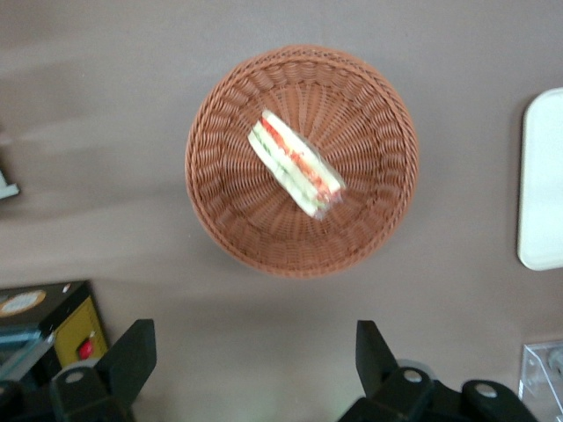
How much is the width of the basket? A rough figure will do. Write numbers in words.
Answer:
Twenty-nine centimetres
